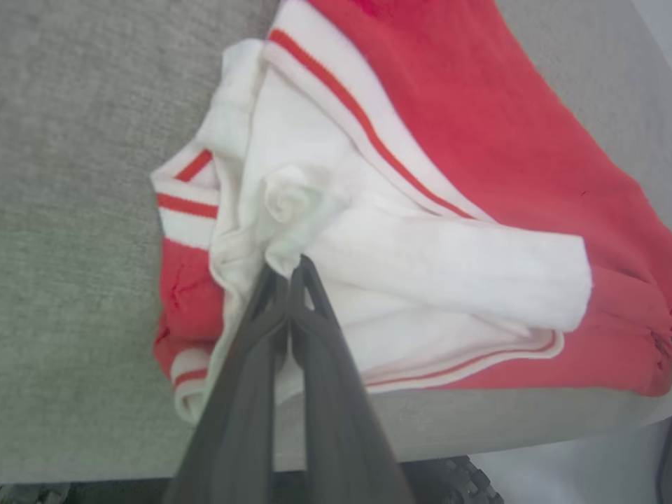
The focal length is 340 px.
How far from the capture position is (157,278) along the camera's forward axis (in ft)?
0.324

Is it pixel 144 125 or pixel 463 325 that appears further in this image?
pixel 463 325

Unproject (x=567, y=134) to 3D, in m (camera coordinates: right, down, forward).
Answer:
(0.125, -0.064, 0.193)

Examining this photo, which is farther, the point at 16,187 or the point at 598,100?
the point at 598,100

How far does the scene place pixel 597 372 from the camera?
25.0cm

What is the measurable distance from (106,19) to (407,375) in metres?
0.165

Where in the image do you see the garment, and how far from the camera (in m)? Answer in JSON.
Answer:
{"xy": [486, 141], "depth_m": 0.165}

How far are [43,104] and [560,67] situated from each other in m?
0.260

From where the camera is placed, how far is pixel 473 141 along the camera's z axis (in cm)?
16.1

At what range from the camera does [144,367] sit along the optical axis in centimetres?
10.1

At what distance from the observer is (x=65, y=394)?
90mm

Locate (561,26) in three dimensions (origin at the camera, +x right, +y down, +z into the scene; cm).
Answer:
(14.2, -14.2, 21.8)

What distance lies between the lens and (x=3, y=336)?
7.9 cm

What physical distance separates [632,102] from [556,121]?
163 mm

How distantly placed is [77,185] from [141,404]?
0.068m

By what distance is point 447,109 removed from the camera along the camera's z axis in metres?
0.148

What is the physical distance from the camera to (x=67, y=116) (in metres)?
0.081

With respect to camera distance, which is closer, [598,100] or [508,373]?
[508,373]
